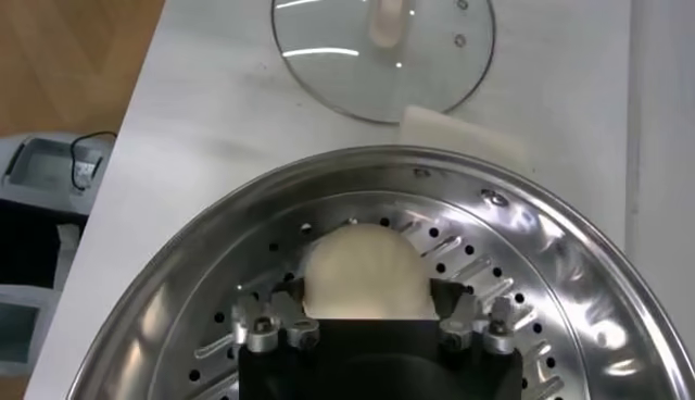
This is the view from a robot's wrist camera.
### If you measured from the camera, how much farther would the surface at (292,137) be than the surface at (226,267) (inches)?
The surface at (292,137) is farther by 7.0 in.

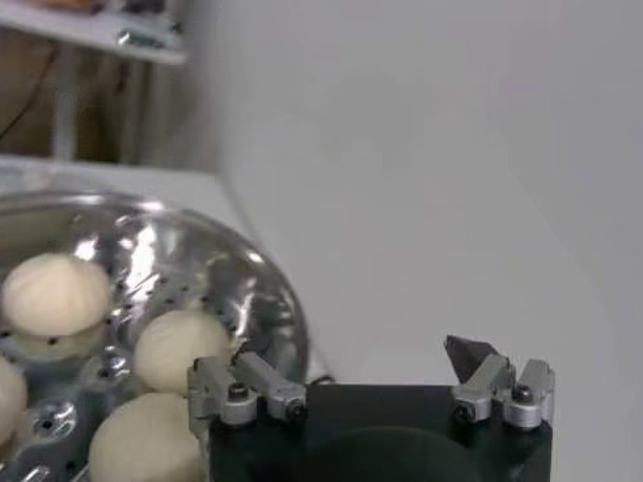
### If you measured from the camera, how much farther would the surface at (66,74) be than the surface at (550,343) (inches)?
The surface at (66,74) is farther by 28.5 in.

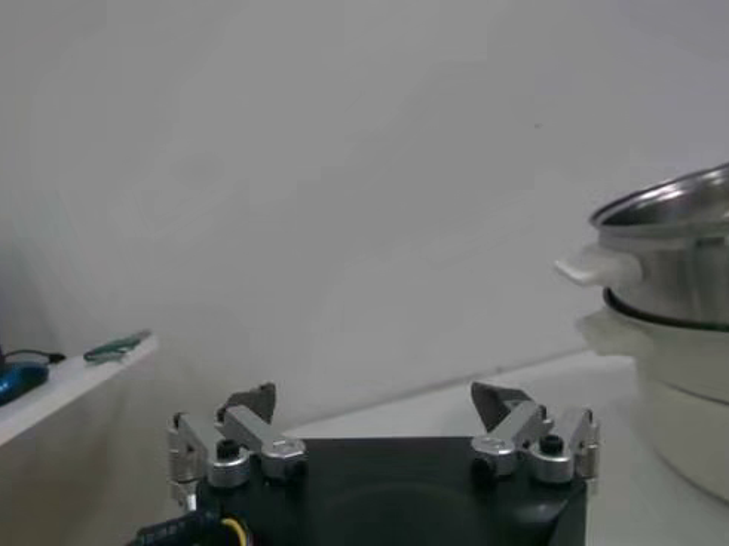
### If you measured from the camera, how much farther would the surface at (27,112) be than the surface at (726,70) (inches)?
The surface at (27,112) is farther by 4.3 in.

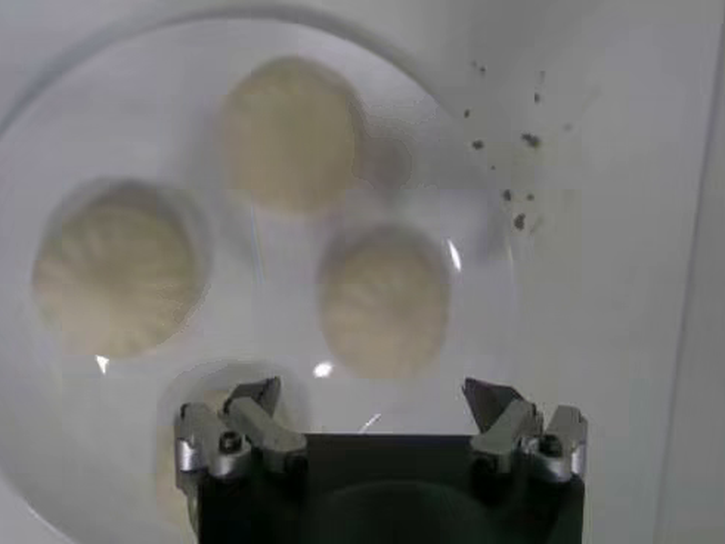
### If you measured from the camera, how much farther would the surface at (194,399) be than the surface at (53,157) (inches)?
The surface at (194,399) is farther by 1.6 in.

